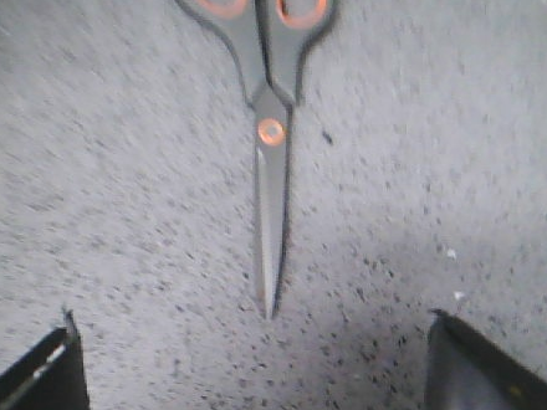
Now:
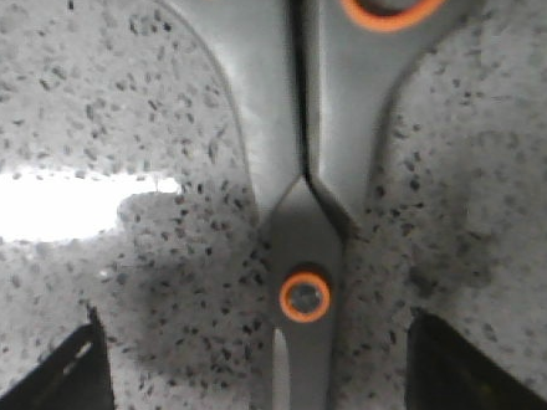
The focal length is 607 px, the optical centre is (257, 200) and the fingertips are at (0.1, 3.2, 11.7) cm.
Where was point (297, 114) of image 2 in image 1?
[263, 57]
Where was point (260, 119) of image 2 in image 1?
[247, 57]
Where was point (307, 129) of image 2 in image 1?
[268, 64]
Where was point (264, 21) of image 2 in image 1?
[248, 23]
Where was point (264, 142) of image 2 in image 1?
[249, 66]
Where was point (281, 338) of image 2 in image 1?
[260, 153]
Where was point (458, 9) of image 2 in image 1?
[326, 18]
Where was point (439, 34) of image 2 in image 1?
[320, 28]
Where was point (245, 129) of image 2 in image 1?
[241, 63]
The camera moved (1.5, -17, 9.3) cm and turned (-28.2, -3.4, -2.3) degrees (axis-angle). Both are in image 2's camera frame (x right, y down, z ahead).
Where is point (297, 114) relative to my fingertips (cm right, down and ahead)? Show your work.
In image 1: (263, 57)
Lens distortion: small
Without the rotation = (263, 57) rotated by (28.2, 3.4, 2.3) degrees = (322, -336)
Disparity in y = -336 - 114 = -450 px
Pixels from centre = -336 - 200 = -536 px
Depth = (focal length * move down - pixels from centre * move ahead) / disparity = (607 * (-17) - (-536) * 9.3) / (-450) = (-10319 - (-4984.8)) / (-450) = -5334.2 / (-450) = 11.9 cm
Right of the camera = (x - centre x) * depth / focal length = (297 - 257) * 11.9 / 607 = 0.8 cm
Down from the camera = (y - centre y) * depth / focal length = (114 - 200) * 11.9 / 607 = -1.7 cm
Offset = (right, down, depth) - fingertips = (0.8, -1.7, 11.9) - (0.1, 3.2, 11.7) = (0.7, -4.9, 0.2) cm
Between the fingers? no
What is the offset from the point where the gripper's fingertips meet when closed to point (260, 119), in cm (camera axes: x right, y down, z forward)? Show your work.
In image 1: (247, 57)
Lens distortion: small
Without the rotation = (247, 57) rotated by (28.2, 3.4, 2.3) degrees = (301, -336)
Disparity in y = -336 - 119 = -455 px
Pixels from centre = -336 - 200 = -536 px
Depth = (focal length * move down - pixels from centre * move ahead) / disparity = (607 * (-17) - (-536) * 9.3) / (-455) = (-10319 - (-4984.8)) / (-455) = -5334.2 / (-455) = 11.7 cm
Right of the camera = (x - centre x) * depth / focal length = (260 - 257) * 11.7 / 607 = 0.1 cm
Down from the camera = (y - centre y) * depth / focal length = (119 - 200) * 11.7 / 607 = -1.6 cm
Offset = (right, down, depth) - fingertips = (0.1, -1.6, 11.7) - (0.1, 3.2, 11.7) = (0.0, -4.8, 0.0) cm
Between the fingers? no
